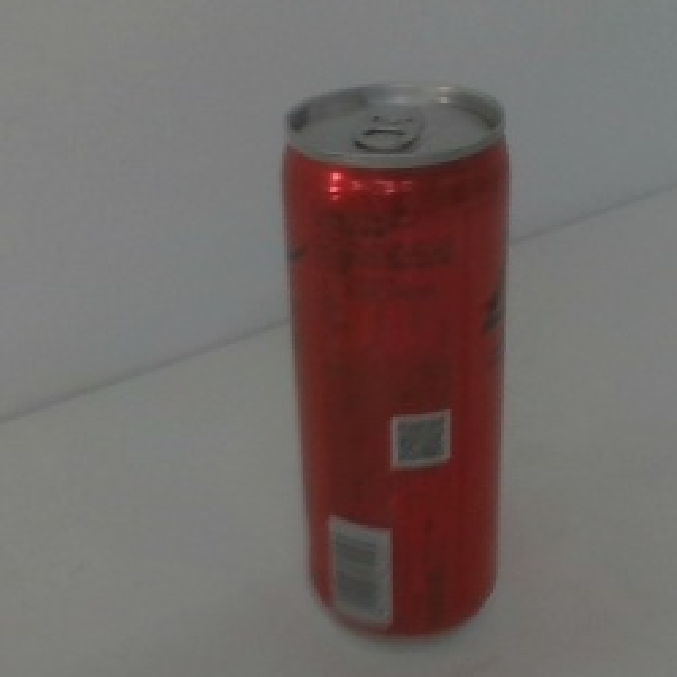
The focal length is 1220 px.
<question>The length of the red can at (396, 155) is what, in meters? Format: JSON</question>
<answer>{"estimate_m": 0.151}</answer>
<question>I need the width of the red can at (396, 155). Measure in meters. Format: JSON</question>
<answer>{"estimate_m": 0.053}</answer>
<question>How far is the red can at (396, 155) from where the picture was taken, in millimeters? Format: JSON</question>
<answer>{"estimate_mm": 278}</answer>
